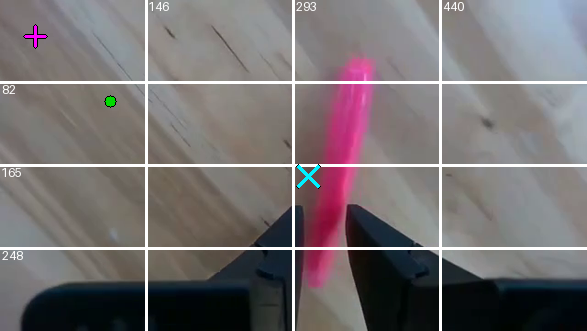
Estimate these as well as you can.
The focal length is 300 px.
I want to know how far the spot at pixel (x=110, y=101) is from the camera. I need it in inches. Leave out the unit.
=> 4.2
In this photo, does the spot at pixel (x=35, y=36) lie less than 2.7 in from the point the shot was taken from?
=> nope
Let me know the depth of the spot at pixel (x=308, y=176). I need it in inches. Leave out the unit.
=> 4.7
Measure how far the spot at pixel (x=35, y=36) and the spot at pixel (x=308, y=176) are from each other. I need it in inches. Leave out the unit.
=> 4.3
